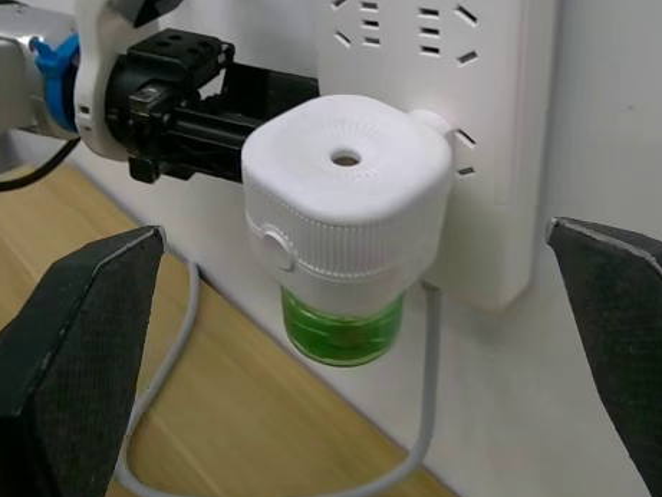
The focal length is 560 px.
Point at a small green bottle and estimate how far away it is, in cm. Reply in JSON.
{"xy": [331, 339], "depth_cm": 18.0}
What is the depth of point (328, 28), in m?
0.19
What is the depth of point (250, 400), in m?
0.37
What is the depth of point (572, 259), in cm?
9.8
